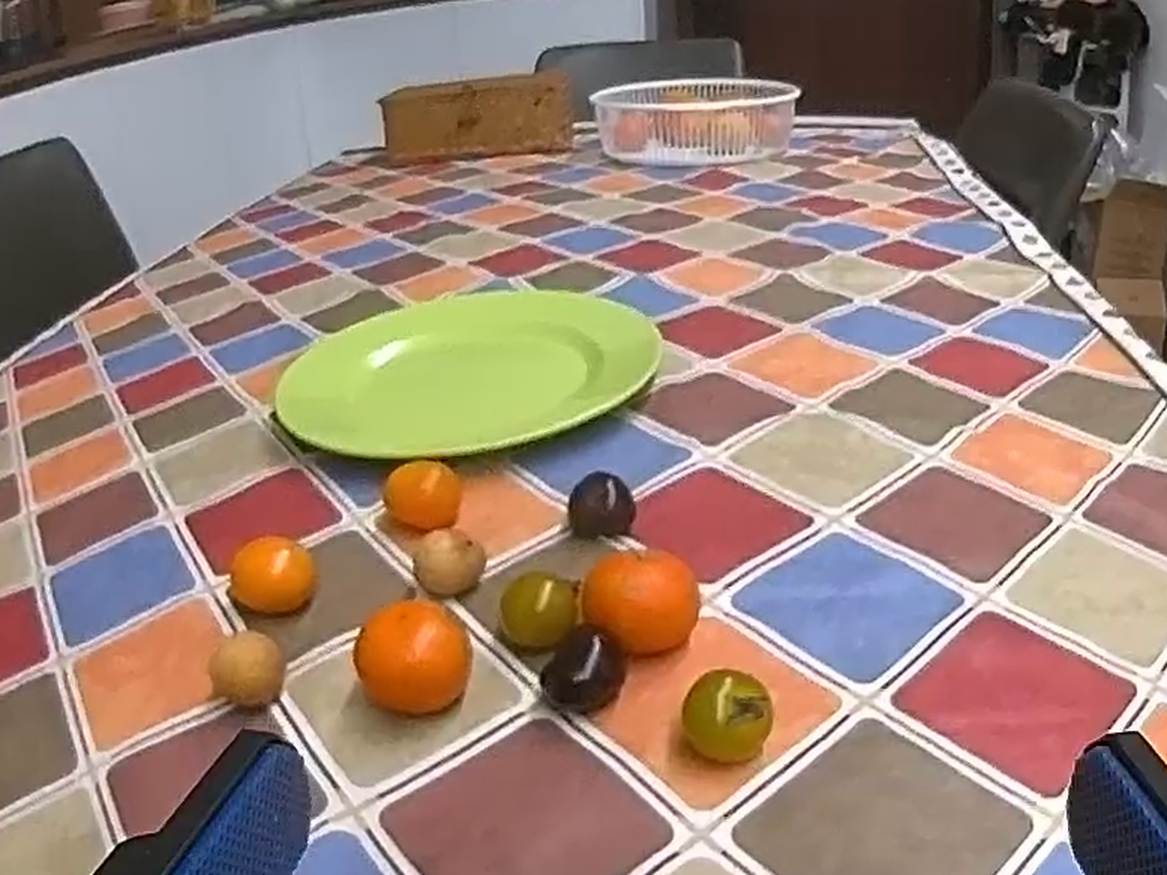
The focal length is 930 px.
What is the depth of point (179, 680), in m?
0.307
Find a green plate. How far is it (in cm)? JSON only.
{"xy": [471, 371], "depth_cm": 53.0}
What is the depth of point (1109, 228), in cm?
194.7
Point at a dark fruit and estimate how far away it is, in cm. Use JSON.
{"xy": [588, 670], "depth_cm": 29.0}
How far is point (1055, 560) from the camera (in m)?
0.360
